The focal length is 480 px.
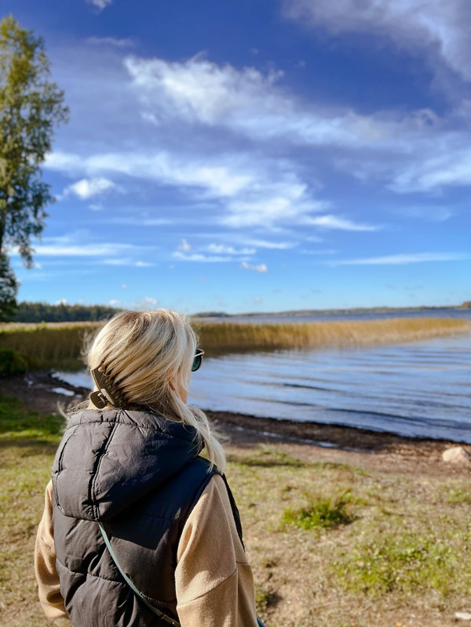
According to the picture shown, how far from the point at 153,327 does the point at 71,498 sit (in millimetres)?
534

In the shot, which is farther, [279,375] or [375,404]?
[279,375]

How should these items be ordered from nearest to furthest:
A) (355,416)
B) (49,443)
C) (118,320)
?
(118,320), (49,443), (355,416)

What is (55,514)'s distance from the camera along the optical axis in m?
1.53

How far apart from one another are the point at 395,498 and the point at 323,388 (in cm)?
1086

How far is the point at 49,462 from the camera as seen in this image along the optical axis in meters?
6.93

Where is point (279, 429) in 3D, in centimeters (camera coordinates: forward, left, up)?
(1080, -99, -259)

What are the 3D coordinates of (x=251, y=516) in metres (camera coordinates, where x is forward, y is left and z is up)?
(4.92, -0.16, -2.07)

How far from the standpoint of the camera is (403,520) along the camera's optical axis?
15.0ft

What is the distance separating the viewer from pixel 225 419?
11844 mm

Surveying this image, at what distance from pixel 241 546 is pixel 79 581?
1.76 feet

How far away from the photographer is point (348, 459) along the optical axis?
823 centimetres

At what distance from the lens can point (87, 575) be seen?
1428 millimetres

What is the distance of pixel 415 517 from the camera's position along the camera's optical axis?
4.68m

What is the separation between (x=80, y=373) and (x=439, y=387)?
14.6m

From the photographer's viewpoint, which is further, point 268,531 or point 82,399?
point 82,399

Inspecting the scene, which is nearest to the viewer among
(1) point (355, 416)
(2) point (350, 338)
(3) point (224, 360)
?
(1) point (355, 416)

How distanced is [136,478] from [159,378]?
294 mm

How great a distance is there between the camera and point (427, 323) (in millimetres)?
43688

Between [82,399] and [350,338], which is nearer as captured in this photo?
[82,399]

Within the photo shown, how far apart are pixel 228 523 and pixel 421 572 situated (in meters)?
3.10

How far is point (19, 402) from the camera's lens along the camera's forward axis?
12.9 meters

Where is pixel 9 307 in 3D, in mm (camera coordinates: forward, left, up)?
(19203, 9015, 234)
